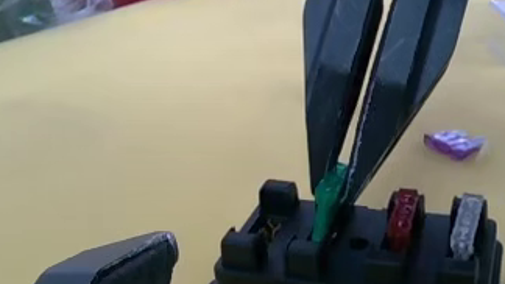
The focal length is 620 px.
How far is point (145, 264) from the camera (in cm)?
8.9
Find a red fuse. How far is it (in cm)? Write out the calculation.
Position in the image: (407, 197)
Opposite edges: (397, 252), (407, 189)
Span in pixels = √((407 − 397)² + (252 − 189)²) = 64 px
Real span ≈ 1.5 cm
Depth = focal length × real span / span in pixels = 620 × 1.5 / 64 = 14.5 cm
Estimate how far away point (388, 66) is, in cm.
13.5
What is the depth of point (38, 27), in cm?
43.2
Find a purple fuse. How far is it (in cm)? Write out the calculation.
Position in the image: (455, 142)
Opposite edges: (426, 134), (478, 151)
Span in pixels = √((478 − 426)² + (151 − 134)²) = 55 px
Real span ≈ 2.1 cm
Depth = focal length × real span / span in pixels = 620 × 2.1 / 55 = 23.7 cm
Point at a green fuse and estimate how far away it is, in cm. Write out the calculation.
Position in the image: (331, 188)
Opposite edges: (316, 241), (334, 169)
Span in pixels = √((334 − 316)² + (241 − 169)²) = 74 px
Real span ≈ 1.8 cm
Depth = focal length × real span / span in pixels = 620 × 1.8 / 74 = 15.1 cm
